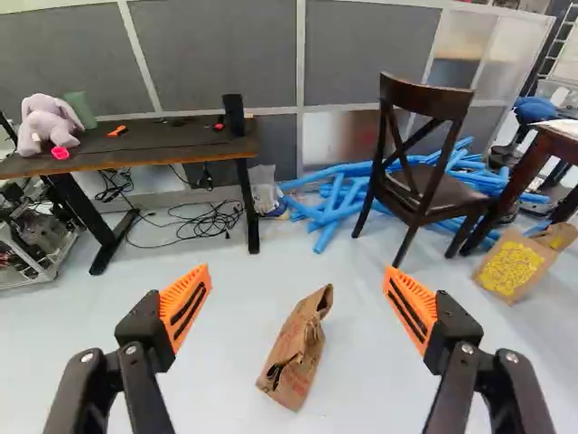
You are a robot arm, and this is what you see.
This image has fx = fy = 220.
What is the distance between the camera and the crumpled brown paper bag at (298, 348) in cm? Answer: 64.0
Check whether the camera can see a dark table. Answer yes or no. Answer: yes
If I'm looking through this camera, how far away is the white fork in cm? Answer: no white fork in this image
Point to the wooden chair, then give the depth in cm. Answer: (424, 172), 114.5 centimeters
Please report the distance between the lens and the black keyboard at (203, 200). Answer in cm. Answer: no black keyboard visible
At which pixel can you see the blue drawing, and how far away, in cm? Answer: not in this picture
